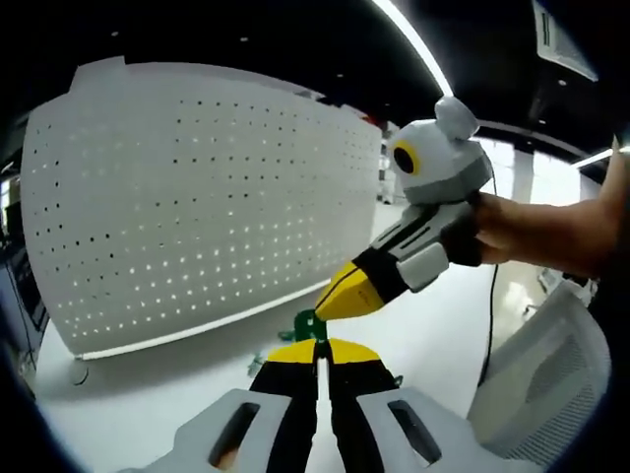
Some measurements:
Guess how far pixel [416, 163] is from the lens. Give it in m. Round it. 0.13 meters
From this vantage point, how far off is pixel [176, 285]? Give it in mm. 238 millimeters
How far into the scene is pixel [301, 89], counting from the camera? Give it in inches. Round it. 111 inches
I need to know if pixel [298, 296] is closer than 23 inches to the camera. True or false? true
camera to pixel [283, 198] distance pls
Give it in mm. 328 millimeters
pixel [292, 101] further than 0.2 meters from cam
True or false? true
